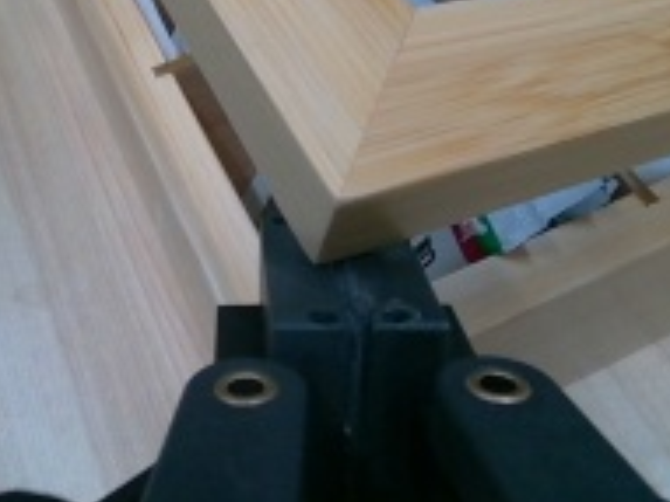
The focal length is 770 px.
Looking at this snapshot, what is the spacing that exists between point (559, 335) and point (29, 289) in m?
0.141

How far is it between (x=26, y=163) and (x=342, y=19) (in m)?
0.171

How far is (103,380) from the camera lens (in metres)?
0.198

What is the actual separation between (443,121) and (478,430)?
35 mm

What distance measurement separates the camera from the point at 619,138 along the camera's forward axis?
9.2cm

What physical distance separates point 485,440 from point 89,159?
0.640 feet

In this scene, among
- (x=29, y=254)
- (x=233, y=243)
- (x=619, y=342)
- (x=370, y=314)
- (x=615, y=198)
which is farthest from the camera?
(x=29, y=254)

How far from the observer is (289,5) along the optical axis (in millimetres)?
92

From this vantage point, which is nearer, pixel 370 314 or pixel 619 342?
pixel 370 314

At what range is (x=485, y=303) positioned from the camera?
0.132 m

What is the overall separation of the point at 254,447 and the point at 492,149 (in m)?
0.042

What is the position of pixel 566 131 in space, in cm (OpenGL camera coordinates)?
(2.5, 1.3, -8.7)

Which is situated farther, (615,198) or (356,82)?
(615,198)

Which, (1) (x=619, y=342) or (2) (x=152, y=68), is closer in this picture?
(2) (x=152, y=68)

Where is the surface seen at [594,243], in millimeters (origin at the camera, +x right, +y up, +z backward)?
(44, 1, -137)

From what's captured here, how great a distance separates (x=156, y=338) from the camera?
20.5 centimetres

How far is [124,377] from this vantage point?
199 millimetres

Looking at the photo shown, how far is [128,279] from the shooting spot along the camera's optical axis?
213 millimetres

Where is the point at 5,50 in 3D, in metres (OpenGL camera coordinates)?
(-0.116, 0.070, -0.254)

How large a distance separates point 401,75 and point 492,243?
59 millimetres

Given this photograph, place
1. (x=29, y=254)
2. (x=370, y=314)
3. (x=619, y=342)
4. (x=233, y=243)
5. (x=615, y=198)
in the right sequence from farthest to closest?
(x=29, y=254) > (x=619, y=342) > (x=615, y=198) > (x=233, y=243) > (x=370, y=314)

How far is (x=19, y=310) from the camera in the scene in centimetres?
20.6

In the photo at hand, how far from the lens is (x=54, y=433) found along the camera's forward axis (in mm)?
191
